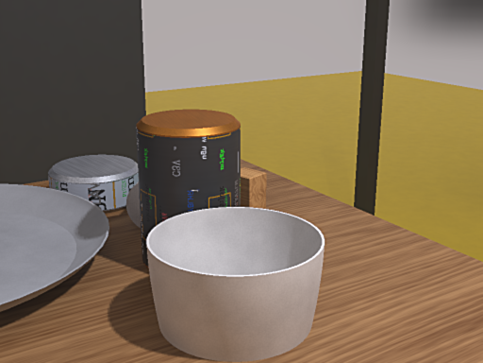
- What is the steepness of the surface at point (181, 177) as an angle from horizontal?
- 90 deg.
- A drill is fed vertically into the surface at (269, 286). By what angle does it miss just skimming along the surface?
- 2 deg.
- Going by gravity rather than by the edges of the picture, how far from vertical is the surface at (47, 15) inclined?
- 0 deg.
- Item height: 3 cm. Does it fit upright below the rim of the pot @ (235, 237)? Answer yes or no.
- Yes.
